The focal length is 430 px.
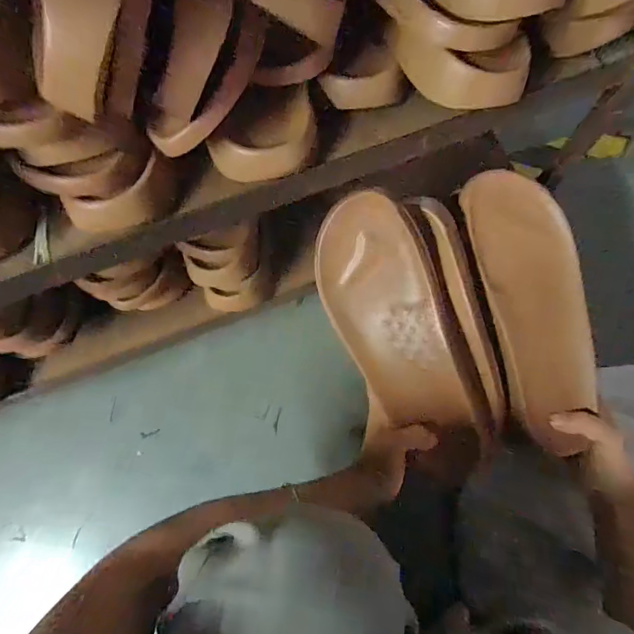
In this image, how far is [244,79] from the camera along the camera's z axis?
27.1 cm

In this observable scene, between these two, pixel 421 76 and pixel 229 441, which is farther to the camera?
pixel 229 441

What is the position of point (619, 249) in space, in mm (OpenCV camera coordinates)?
(659, -147, 947)

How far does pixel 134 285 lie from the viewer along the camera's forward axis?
0.481 m

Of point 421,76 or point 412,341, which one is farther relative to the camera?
point 412,341

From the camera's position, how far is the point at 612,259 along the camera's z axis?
965mm

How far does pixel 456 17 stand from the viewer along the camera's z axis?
0.904ft

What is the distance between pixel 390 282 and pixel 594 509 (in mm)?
309

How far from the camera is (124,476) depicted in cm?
61.4

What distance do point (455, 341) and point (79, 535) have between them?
0.566 m

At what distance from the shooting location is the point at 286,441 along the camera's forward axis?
25.05 inches

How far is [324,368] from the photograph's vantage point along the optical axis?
25.34 inches

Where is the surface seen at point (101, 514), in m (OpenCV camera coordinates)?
(-0.300, 0.274, 0.604)

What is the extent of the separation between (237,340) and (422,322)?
0.988 ft

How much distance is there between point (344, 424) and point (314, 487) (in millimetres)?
224

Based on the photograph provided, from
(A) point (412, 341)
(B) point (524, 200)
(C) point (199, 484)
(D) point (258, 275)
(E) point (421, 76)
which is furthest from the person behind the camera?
(C) point (199, 484)

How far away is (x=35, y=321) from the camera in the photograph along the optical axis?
1.475ft

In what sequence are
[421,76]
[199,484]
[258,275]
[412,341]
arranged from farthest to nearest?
[199,484] → [258,275] → [412,341] → [421,76]

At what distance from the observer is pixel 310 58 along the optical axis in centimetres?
29.7

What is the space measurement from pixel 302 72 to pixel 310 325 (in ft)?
1.247

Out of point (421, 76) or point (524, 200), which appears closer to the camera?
point (421, 76)

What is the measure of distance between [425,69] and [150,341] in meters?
0.435

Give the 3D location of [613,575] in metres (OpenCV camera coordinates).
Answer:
(0.287, 0.250, 0.419)
